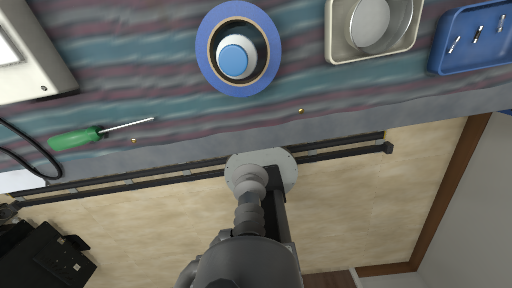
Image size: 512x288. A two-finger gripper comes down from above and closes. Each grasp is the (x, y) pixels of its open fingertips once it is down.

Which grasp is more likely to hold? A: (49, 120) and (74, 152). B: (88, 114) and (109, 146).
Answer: B

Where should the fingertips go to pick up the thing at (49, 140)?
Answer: [[81, 114], [110, 148]]

